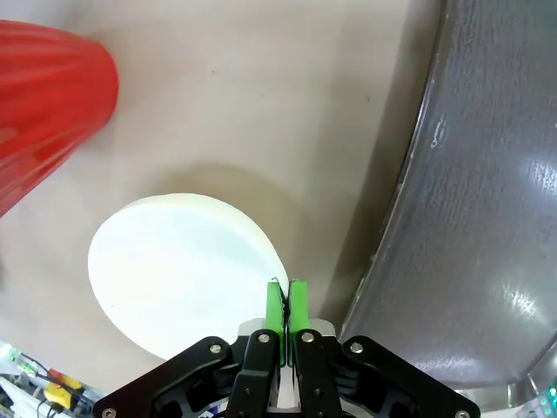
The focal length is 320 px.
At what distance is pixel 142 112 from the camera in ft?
0.519

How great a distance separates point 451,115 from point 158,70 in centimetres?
15.7

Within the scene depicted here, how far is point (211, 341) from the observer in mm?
101

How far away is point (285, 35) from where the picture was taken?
0.448 feet

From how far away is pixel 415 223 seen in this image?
0.175 meters

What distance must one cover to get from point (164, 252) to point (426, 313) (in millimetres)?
183

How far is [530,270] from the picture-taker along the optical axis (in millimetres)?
186

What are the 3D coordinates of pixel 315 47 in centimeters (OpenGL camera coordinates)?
(1.6, 8.2, -13.9)

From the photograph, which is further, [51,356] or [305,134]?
[51,356]

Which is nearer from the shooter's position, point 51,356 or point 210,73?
point 210,73

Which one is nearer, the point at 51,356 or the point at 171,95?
the point at 171,95

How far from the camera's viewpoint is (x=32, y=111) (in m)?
0.079

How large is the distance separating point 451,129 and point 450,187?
0.034 m

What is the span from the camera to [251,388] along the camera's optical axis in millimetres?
78

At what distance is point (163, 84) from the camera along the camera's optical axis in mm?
151

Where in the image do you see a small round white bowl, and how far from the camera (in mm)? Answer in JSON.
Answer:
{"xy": [177, 271], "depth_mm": 163}

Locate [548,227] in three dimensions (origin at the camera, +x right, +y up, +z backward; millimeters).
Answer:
(190, -8, -169)

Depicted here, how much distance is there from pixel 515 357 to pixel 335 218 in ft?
0.842
